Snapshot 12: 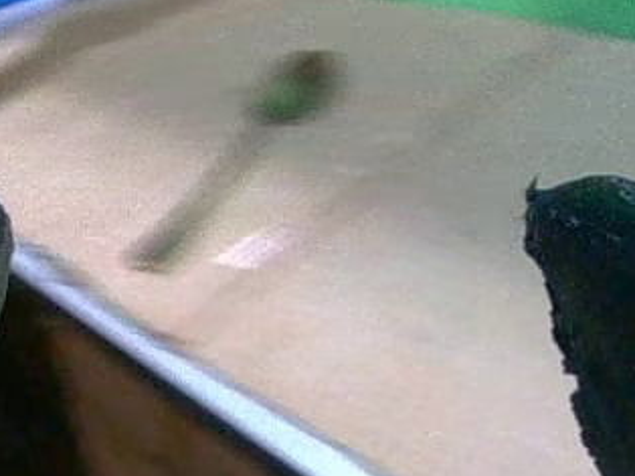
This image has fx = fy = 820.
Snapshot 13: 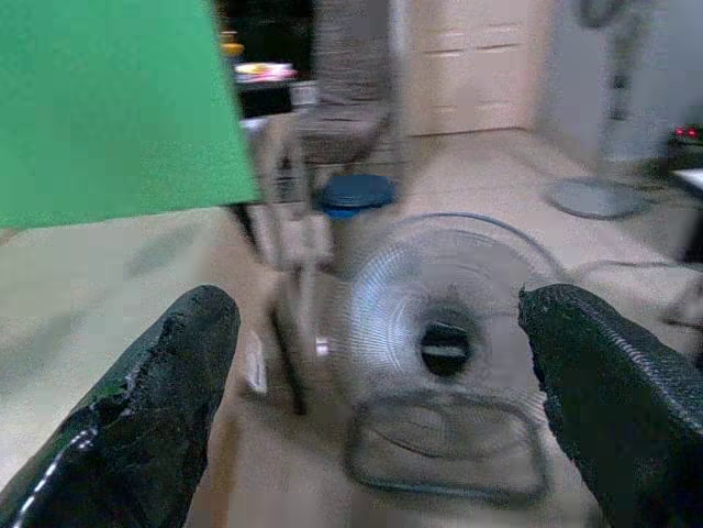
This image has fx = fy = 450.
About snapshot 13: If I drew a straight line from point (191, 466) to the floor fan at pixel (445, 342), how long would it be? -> I'd say 0.653 meters.
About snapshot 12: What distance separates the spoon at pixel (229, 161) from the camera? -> It's roughly 0.394 meters from the lens.
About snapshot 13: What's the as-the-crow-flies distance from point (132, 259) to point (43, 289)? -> Around 0.074 meters, point to point.
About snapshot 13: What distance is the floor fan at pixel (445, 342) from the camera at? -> About 0.697 meters.
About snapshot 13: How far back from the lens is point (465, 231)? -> Depth: 0.720 meters.
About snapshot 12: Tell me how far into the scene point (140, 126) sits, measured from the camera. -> Depth: 0.431 meters.
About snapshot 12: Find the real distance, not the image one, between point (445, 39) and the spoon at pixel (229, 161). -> It's about 0.173 meters.
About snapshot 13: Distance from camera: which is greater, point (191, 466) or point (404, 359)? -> Point (404, 359), I'd say.
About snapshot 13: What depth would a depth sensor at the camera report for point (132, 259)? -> Close to 0.402 meters.
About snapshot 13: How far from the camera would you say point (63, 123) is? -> Maybe 0.407 meters.
